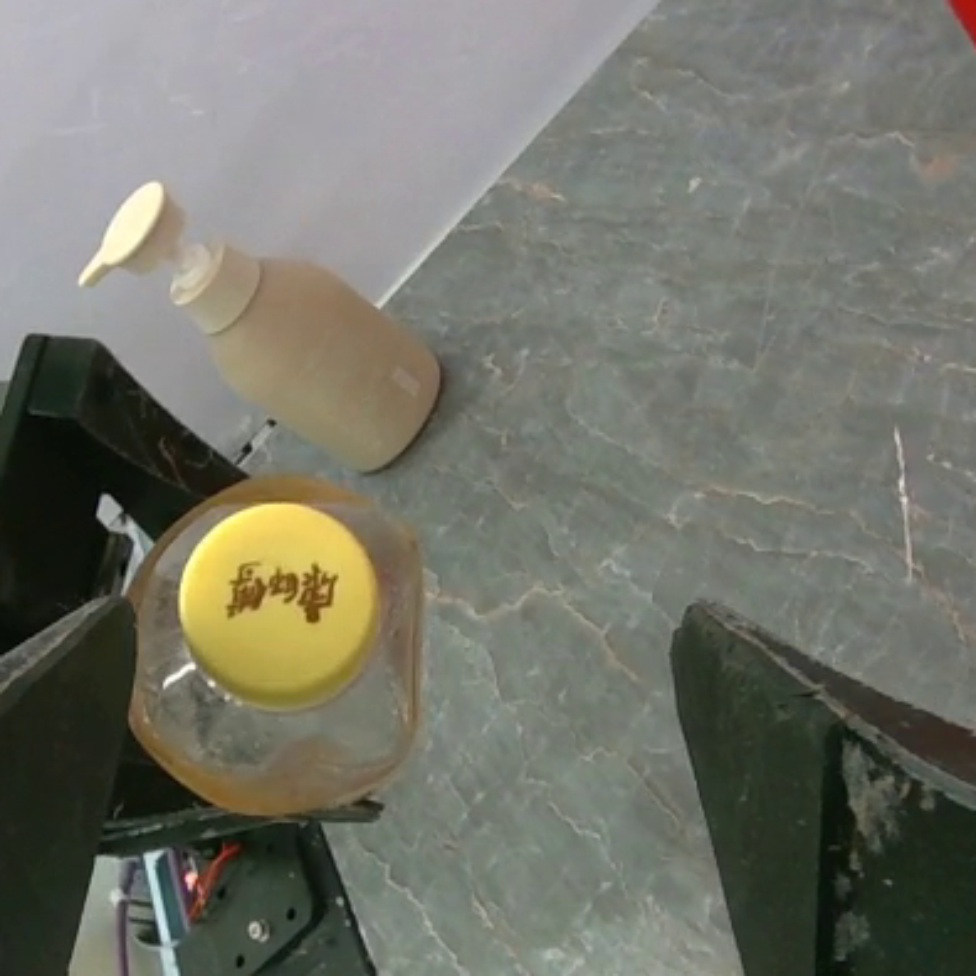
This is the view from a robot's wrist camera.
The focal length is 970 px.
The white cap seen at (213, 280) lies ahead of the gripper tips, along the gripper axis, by 0.32 meters.
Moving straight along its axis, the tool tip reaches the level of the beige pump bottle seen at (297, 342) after 0.32 meters.
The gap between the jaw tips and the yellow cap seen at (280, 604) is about 0.02 meters.
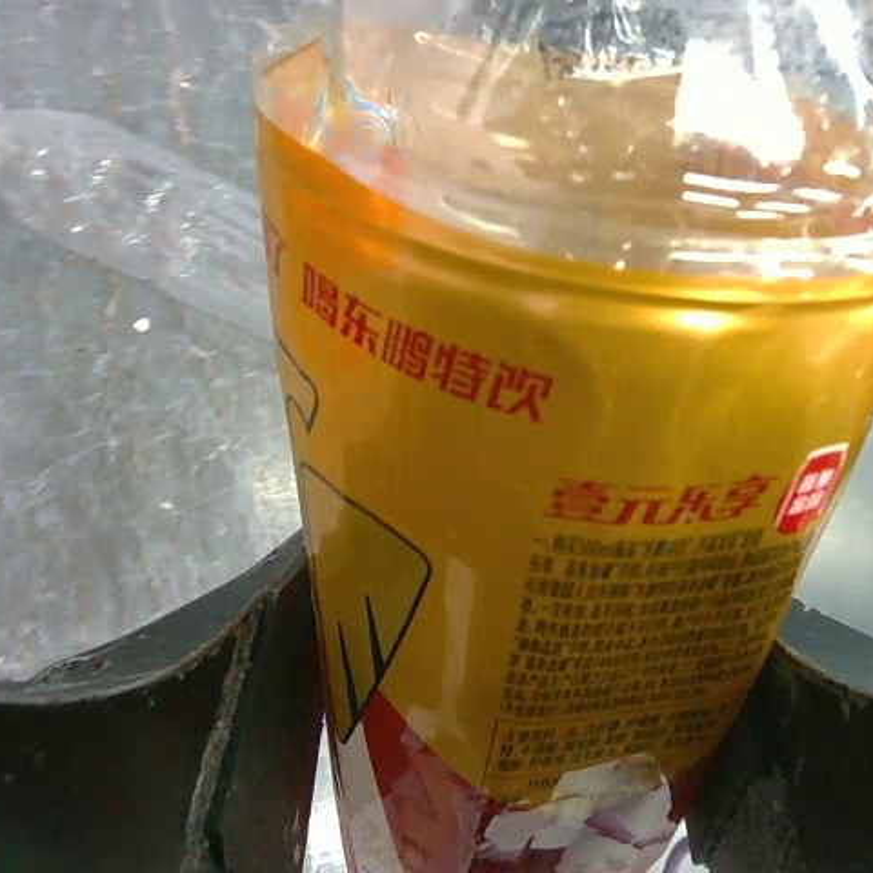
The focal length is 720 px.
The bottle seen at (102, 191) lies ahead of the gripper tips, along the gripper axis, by 0.24 meters.
